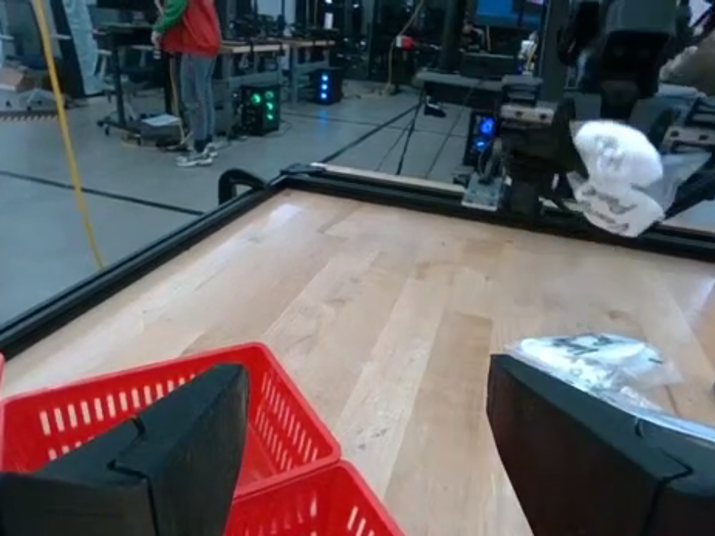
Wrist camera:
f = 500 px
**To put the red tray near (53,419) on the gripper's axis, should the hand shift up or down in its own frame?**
down

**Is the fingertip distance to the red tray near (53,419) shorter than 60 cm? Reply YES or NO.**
YES

